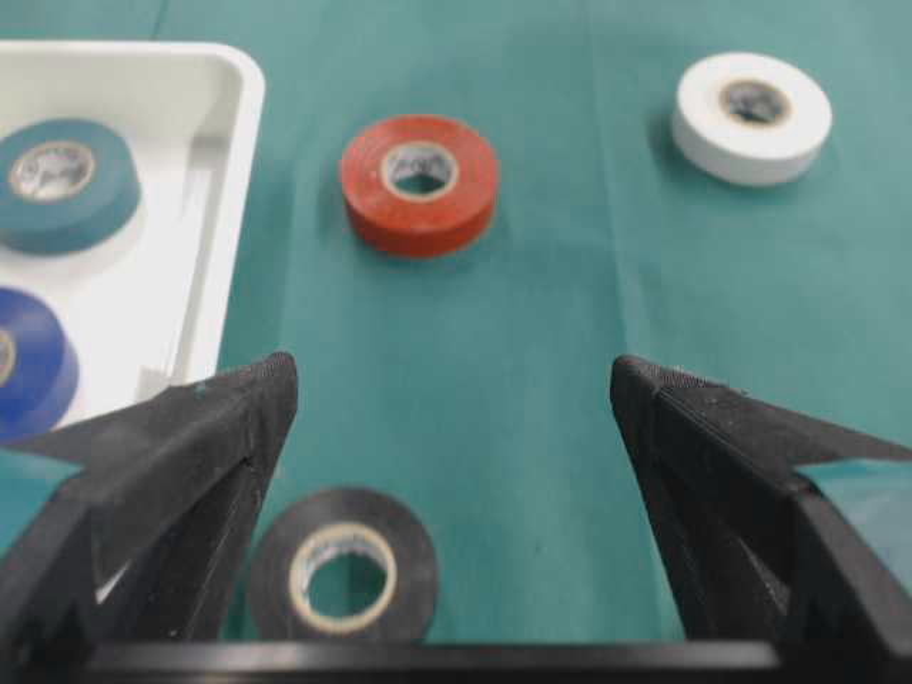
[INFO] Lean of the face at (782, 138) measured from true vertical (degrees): 88
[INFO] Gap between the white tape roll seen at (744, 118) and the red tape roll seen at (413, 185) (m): 0.09
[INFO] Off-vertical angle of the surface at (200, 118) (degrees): 19
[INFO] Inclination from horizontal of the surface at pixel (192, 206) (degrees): 1
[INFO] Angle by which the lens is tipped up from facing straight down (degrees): 33
